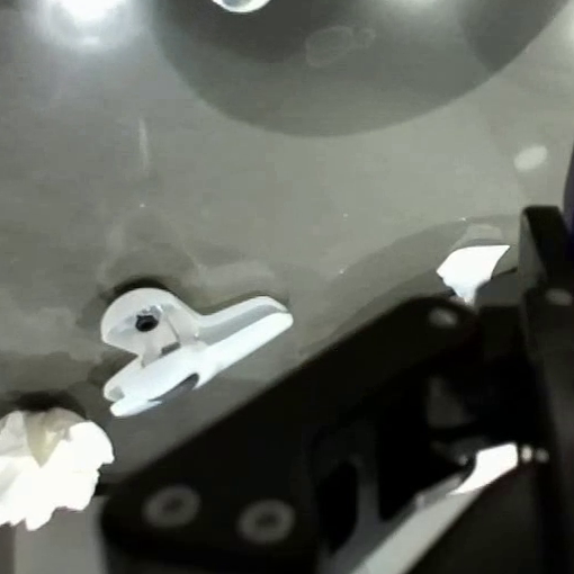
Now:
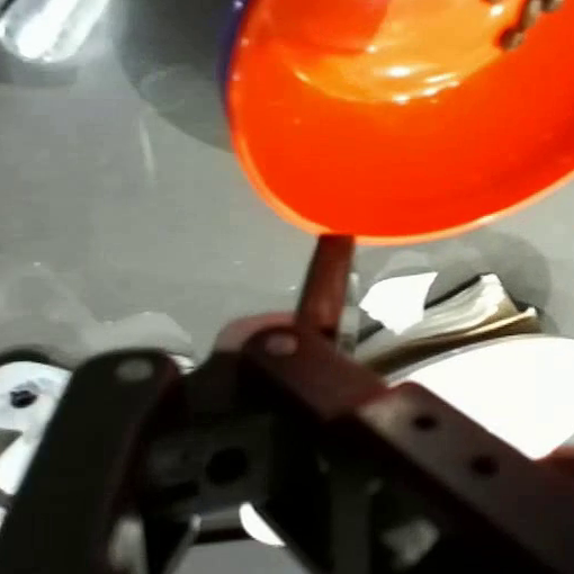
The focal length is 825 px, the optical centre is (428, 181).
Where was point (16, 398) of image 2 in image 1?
[140, 322]
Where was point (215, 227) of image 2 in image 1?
[334, 180]
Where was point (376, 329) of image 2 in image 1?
[447, 295]
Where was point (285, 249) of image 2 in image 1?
[392, 210]
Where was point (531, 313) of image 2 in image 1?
out of view
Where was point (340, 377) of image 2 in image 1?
on the gripper
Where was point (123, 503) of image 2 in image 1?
on the gripper
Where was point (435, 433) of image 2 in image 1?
on the gripper
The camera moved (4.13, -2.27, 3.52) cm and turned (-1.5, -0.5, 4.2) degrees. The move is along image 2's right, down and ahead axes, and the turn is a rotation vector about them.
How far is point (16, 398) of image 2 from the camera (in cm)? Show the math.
Same point in image 1: (140, 322)
Lens distortion: small
With the camera's turn undone = (140, 322) rotated by (1.5, 0.5, -4.2) degrees = (160, 320)
Shift in x = 160 - 16 = 144 px
Pixels from centre = 160 - 428 = -268 px
Depth = (focal length * move right - pixels from centre * move ahead) / shift = (825 * 4.13 - (-268) * 3.52) / 144 = (3407.25 - (-943.36)) / 144 = 4350.61 / 144 = 30.2 cm
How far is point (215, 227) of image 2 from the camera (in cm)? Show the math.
Same point in image 1: (334, 180)
Lens distortion: small
With the camera's turn undone = (334, 180) rotated by (1.5, 0.5, -4.2) degrees = (341, 165)
Shift in x = 341 - 215 = 126 px
Pixels from centre = 341 - 428 = -87 px
Depth = (focal length * move right - pixels from centre * move ahead) / shift = (825 * 4.13 - (-87) * 3.52) / 126 = (3407.25 - (-306.24)) / 126 = 3713.49 / 126 = 29.5 cm
